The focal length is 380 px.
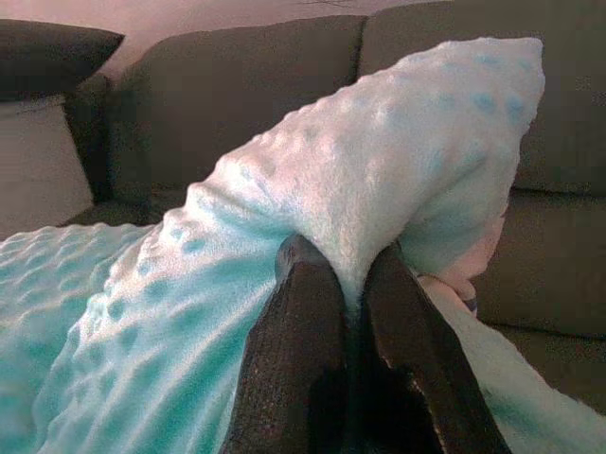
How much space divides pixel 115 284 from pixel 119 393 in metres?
0.046

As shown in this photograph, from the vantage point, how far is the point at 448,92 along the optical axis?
11.8cm

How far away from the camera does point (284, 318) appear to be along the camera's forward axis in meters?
0.066

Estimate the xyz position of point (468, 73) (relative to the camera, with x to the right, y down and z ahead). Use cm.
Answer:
(5.8, -5.2, 13.3)

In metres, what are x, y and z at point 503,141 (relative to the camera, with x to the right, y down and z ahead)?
(0.061, -0.025, 0.117)

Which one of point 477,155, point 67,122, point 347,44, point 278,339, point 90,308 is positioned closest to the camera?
point 278,339

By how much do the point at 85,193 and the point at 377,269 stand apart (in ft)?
3.516

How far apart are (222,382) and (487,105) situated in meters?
0.112

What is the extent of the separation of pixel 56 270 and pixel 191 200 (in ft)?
0.320

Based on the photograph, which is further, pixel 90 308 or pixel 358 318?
pixel 90 308

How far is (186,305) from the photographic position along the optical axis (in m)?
0.112

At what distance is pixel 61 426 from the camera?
4.56 inches

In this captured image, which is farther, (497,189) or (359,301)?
(497,189)

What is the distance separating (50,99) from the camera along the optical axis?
89.0 centimetres

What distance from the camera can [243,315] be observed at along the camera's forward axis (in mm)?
99

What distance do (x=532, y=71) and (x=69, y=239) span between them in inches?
9.04

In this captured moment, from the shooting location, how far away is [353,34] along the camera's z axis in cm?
73.8

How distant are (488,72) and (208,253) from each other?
11.7 centimetres

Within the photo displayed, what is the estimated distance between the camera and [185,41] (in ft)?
2.726

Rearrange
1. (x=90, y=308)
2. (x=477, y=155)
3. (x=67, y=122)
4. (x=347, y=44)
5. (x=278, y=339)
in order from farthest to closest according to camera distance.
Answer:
(x=67, y=122) → (x=347, y=44) → (x=90, y=308) → (x=477, y=155) → (x=278, y=339)

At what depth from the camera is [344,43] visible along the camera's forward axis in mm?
735

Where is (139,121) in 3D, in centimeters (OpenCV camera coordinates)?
(-37.0, -23.0, 86.3)
